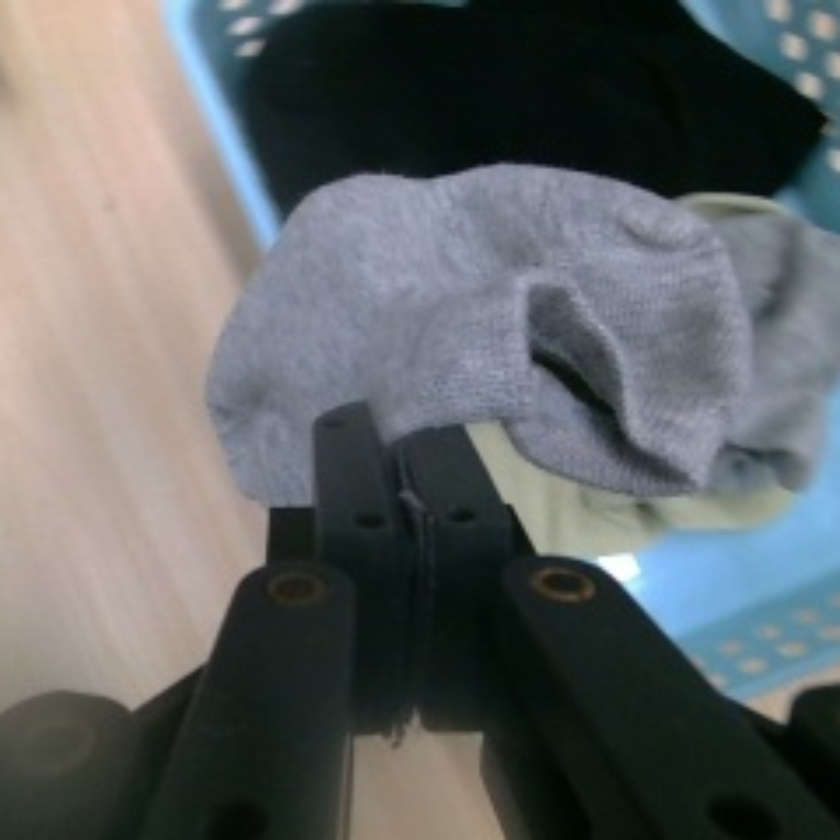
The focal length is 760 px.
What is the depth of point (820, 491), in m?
0.301
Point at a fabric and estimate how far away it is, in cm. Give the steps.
Pixel: (589, 85)
Edge pixels: (243, 110), (792, 90)
Size in the image = sqrt((792 - 243)^2 + (110 - 90)^2) = 549 px
Real size ≈ 20.0 cm
Depth = focal length * real size / size in the image = 760 * 20.0 / 549 = 27.7 cm
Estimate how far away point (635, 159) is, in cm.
27.9
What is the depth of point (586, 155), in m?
0.286
